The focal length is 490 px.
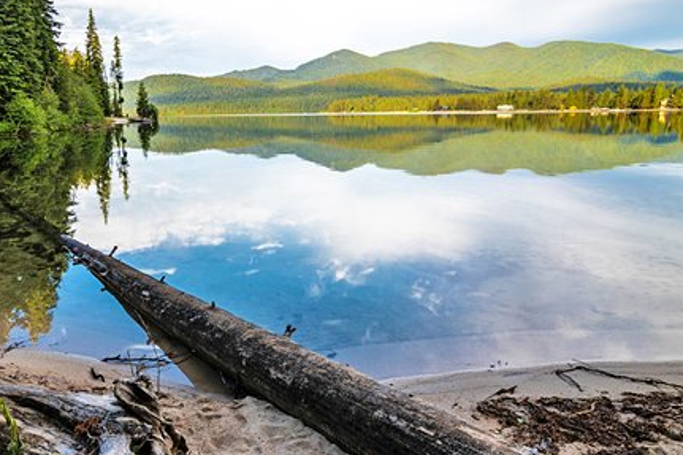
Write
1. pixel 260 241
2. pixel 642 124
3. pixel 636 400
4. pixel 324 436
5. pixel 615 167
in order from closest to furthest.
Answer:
pixel 324 436, pixel 636 400, pixel 260 241, pixel 615 167, pixel 642 124

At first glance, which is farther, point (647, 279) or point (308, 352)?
point (647, 279)

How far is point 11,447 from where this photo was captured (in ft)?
11.0

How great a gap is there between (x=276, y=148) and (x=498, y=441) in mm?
43686

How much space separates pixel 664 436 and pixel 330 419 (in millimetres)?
3227

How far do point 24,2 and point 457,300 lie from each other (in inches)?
2071

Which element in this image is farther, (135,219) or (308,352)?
(135,219)

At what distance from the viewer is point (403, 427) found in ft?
14.2

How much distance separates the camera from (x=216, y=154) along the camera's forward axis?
131 feet

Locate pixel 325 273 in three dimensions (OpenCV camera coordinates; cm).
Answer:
(-45, 102, 1100)

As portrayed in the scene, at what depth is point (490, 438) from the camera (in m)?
4.10

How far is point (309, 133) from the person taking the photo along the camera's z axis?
72586 mm

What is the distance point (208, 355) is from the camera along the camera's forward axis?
6653 millimetres

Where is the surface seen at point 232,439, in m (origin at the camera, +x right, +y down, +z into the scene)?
(-1.14, 2.16, 4.86)

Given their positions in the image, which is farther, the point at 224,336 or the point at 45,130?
the point at 45,130

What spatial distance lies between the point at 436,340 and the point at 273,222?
861 centimetres

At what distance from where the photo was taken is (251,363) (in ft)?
19.2

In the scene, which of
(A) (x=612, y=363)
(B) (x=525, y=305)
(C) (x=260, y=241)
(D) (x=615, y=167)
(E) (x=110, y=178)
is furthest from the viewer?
(D) (x=615, y=167)

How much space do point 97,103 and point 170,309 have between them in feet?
235

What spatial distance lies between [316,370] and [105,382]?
2780mm

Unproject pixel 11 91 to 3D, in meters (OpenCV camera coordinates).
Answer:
(-30.23, -12.53, 40.17)

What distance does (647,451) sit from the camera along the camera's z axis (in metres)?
5.09

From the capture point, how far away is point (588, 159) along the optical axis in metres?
34.8
